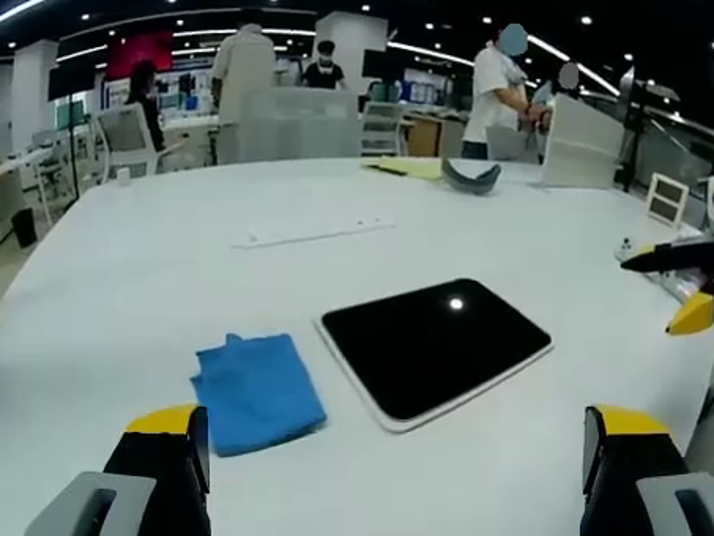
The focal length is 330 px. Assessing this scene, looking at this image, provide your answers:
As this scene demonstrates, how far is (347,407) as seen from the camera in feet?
0.87

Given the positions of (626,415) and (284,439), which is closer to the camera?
(626,415)

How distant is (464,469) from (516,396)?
0.321 ft

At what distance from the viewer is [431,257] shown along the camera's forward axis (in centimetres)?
50.8

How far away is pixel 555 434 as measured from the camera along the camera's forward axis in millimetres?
230

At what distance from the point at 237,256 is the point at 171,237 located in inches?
6.24

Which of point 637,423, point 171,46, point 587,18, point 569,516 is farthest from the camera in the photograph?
point 587,18

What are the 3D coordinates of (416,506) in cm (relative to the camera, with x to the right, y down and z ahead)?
(3.7, 16.6, 18.6)

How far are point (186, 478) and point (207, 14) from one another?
22.510 feet

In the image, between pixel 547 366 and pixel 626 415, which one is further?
pixel 547 366

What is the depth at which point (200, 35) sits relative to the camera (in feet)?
15.91

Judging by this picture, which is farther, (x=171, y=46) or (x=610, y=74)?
(x=610, y=74)

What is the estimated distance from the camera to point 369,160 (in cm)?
111.9

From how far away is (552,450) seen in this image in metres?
0.22

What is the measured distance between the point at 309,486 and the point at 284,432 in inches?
1.82

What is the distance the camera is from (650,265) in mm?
280

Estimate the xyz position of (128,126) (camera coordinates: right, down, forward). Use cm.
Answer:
(-141.2, -83.5, 154.6)

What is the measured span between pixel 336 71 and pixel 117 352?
14.915ft

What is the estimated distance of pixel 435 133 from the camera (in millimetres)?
4473

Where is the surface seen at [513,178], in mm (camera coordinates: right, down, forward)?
(575, -332, 1113)

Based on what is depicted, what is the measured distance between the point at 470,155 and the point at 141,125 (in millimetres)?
1896

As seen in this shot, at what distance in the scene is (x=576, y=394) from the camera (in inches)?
10.54

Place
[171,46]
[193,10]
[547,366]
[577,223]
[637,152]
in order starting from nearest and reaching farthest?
[547,366], [577,223], [637,152], [171,46], [193,10]
